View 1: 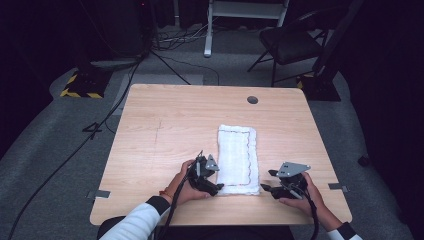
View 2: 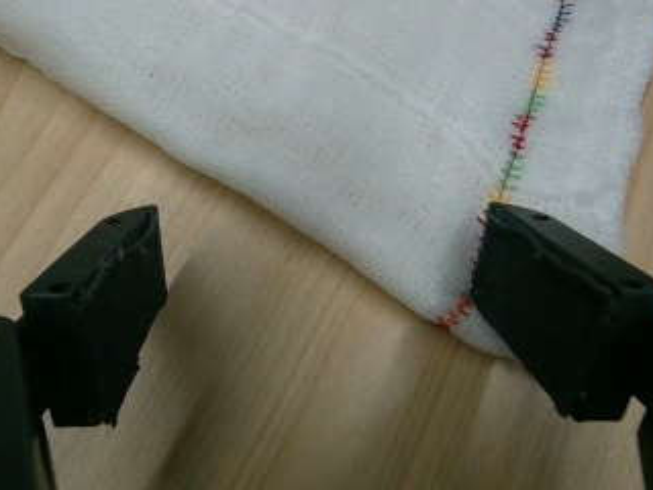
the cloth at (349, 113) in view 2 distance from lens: 4 inches.
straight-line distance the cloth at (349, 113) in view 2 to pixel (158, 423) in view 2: 3 inches.
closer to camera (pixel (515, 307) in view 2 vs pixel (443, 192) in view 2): Pixel (515, 307) in view 2.
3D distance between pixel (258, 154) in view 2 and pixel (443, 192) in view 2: 2 inches.
